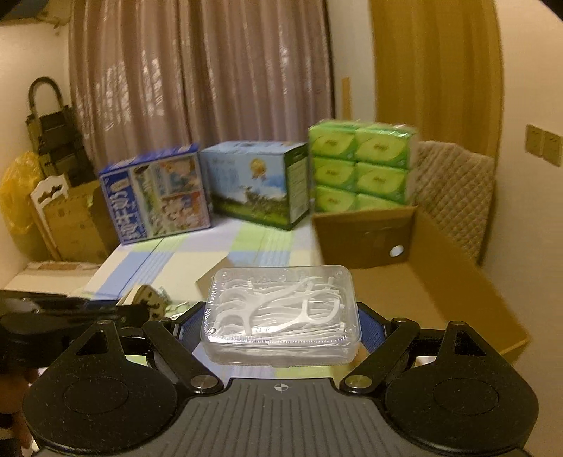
> Give the depth of the point at column 208, row 134 relative to the camera.
A. 144.8 centimetres
B. 85.6 centimetres
A
> how far apart the point at column 299, row 193 and the point at column 162, row 107
A. 130.7 centimetres
B. 61.7 centimetres
A
> I'd like to know which is nearer the camera: the point at column 299, row 193 or the point at column 162, row 107.
A. the point at column 299, row 193
B. the point at column 162, row 107
A
> How far would I have to move to get from the point at column 122, row 238 to the point at column 164, row 419 in a straight line?
A. 74.3 centimetres
B. 108.4 centimetres
A
> What's the distance from my viewpoint to the point at column 421, row 256?
A. 44.9 centimetres
B. 67.8 centimetres
A
> Who's closer to the camera, the point at column 164, row 419 or the point at column 354, row 268?
A. the point at column 354, row 268
B. the point at column 164, row 419
B
> What's the depth to the point at column 122, row 238?
A. 64.7 centimetres
B. 15.4 centimetres
C. 31.6 centimetres
A
